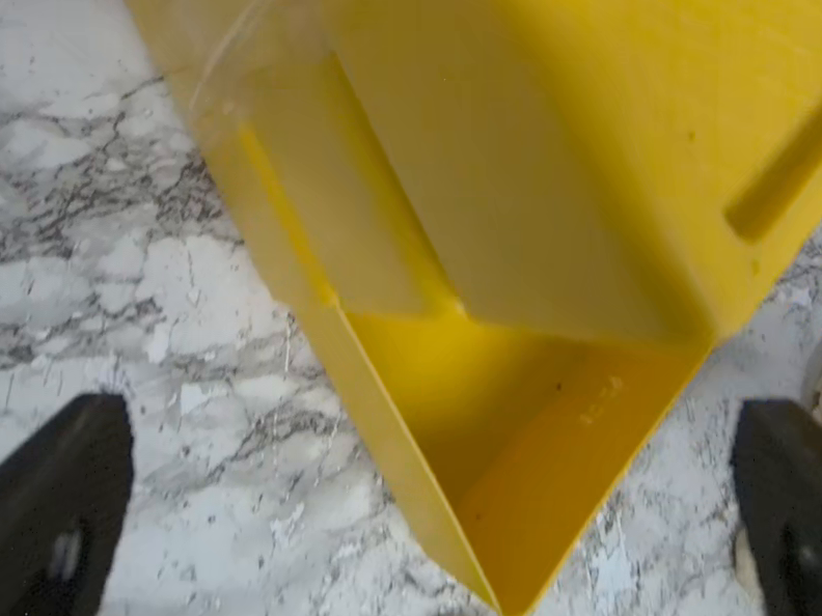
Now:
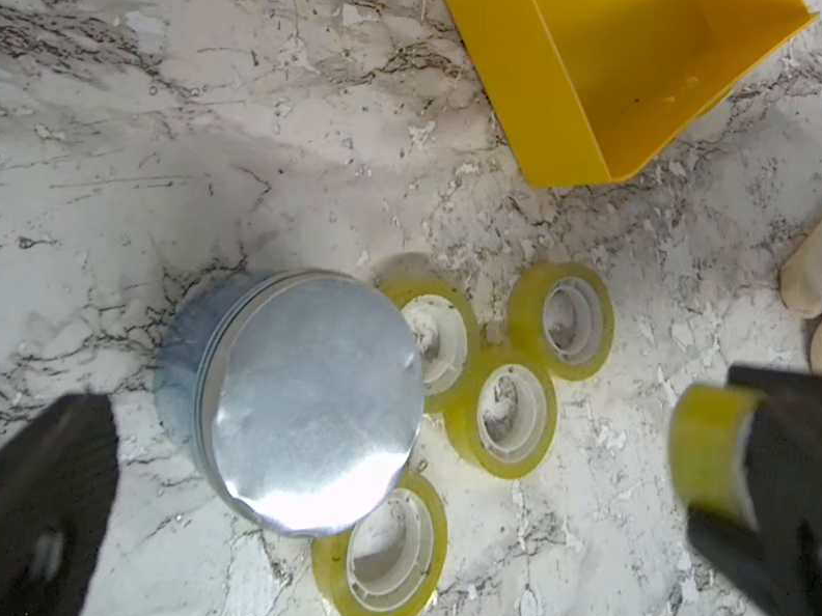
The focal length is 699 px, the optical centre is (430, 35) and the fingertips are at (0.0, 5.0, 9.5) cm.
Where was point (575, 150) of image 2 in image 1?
[462, 569]
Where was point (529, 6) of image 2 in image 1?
[391, 415]
